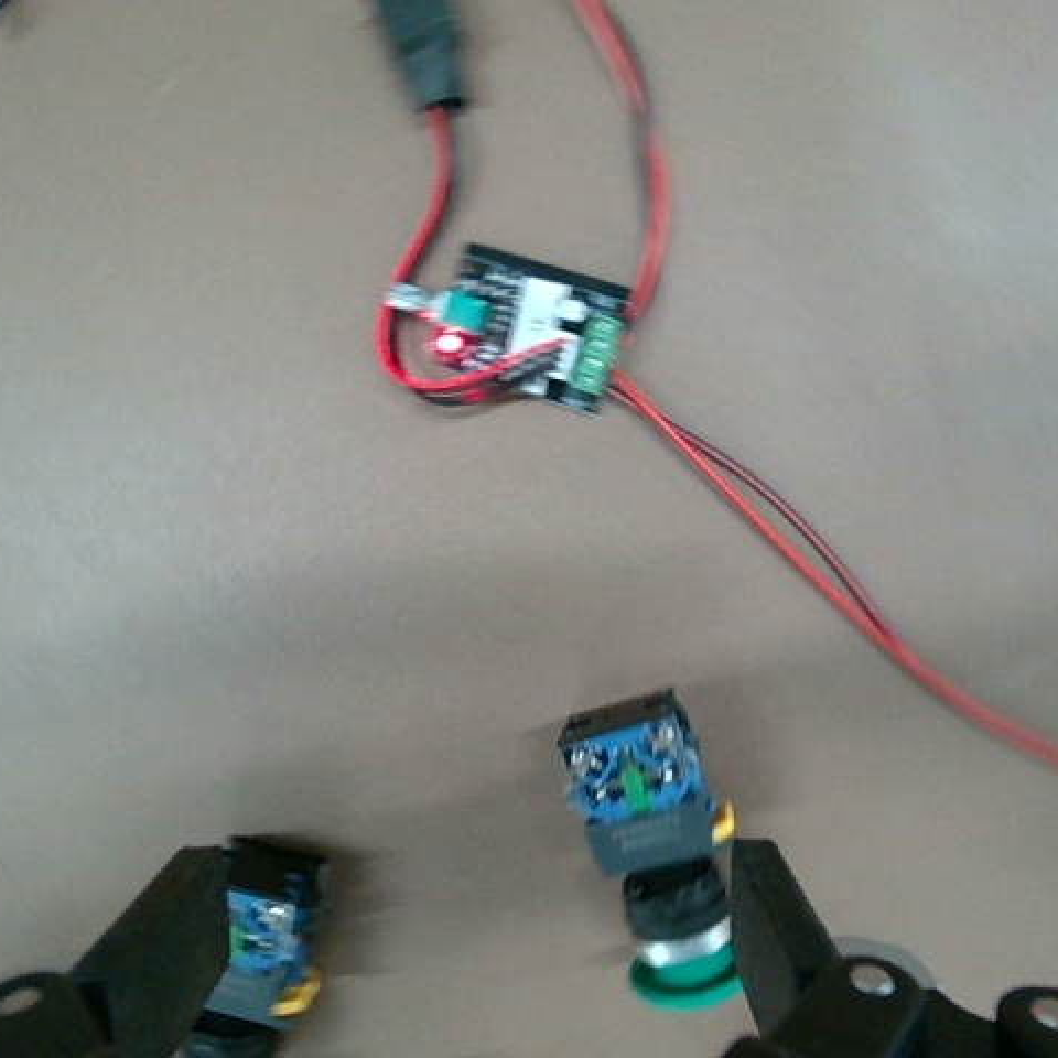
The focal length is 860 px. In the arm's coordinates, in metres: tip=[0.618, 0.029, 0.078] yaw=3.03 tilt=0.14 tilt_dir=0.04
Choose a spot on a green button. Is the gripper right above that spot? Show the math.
Green button: pixel (649, 849)
Spot straight below the gripper: (545, 716)
Error right in the picture: about 0.031 m
Error up in the picture: about -0.027 m
Picture right, in the arm's axes = (cos(yaw), sin(yaw)) = (cos(3.03), sin(3.03)) = (-0.994, 0.111)
Picture up, in the arm's axes = (-sin(yaw), cos(yaw)) = (-0.111, -0.994)
Move = error right * picture right + error up * picture up = 0.031 * (-0.994, 0.111) + (-0.027) * (-0.111, -0.994) = (-0.028, 0.030) m
New position = tip + move = (0.618, 0.029) + (-0.028, 0.030) = (0.590, 0.059) m
Distance to move = sqrt((-0.028)^2 + 0.030^2) = 0.041 m
Lined up (within 0.02 m)? 0.041 >= 0.02, so no
